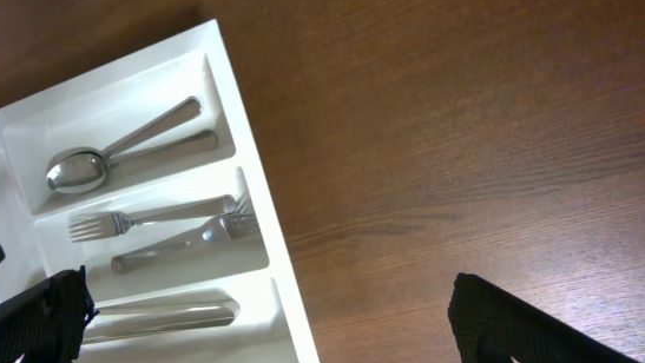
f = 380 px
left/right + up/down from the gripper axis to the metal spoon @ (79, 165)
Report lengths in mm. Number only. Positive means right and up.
(-201, -112)
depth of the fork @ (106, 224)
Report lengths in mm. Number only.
419
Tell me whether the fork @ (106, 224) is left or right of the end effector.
left
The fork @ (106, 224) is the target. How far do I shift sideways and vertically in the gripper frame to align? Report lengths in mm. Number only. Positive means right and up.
(-177, -176)
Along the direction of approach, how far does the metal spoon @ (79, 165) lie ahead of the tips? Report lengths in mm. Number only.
290
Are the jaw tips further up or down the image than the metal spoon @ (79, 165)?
down
